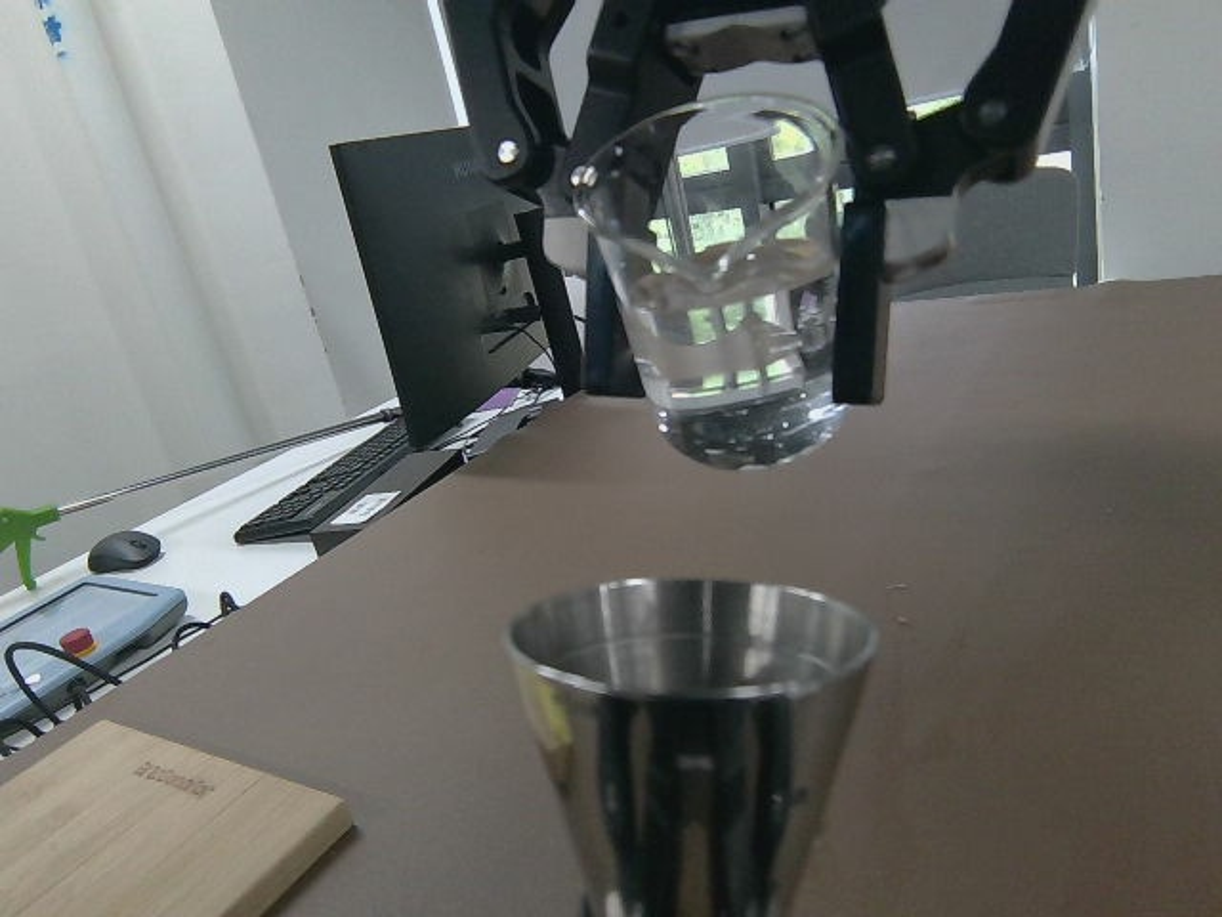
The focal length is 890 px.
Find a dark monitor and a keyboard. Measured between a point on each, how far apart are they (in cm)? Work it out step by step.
Dark monitor: pixel (440, 234), depth ≈ 101.9 cm
Keyboard: pixel (337, 486), depth ≈ 123.7 cm
Gap in the image plane ≈ 34.9 cm
Depth gap = 123.7 − 101.9 = 21.8 cm
Straight-line distance = √(gap in the image plane² + depth gap²) = √(34.9² + 21.8²) = 41.1 cm
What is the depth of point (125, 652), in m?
0.93
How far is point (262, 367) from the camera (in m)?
2.50
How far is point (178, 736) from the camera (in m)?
0.58
